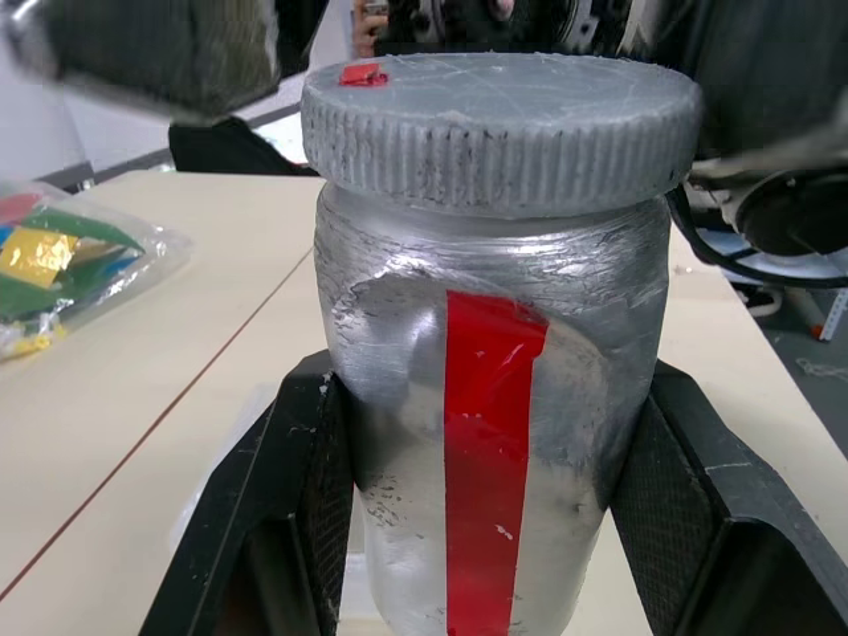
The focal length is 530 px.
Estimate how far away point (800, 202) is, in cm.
24.0
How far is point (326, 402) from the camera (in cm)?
7.4
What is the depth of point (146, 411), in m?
0.299
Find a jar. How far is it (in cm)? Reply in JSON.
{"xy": [489, 398], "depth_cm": 6.5}
